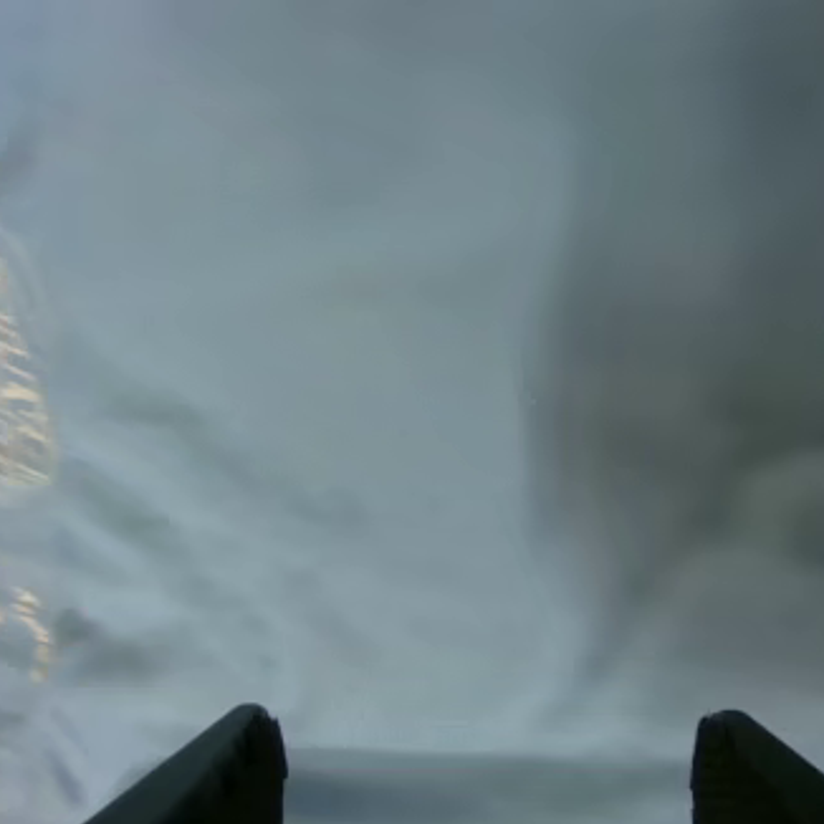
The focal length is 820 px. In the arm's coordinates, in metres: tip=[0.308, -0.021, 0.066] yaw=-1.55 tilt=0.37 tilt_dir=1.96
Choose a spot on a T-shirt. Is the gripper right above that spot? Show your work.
T-shirt: at (506, 380)
Going straight down, the gripper lands at: (622, 437)
Error right in the picture ≈ -0.024 m
Error up in the picture ≈ 0.008 m
Picture right, in the arm's axes = (cos(yaw), sin(yaw)) = (cos(-1.55), sin(-1.55)) = (0.021, -1.000)
Picture up, in the arm's axes = (-sin(yaw), cos(yaw)) = (1.000, 0.021)
Move = error right × picture right + error up × picture up = -0.024 × (0.021, -1.000) + 0.008 × (1.000, 0.021) = (0.007, 0.024) m
New position = tip + move = (0.308, -0.021) + (0.007, 0.024) = (0.315, 0.003) m
Distance to move = √(0.007² + 0.024²) = 0.025 m
Lined up (within 0.02 m)? 0.025 ≥ 0.02, so no
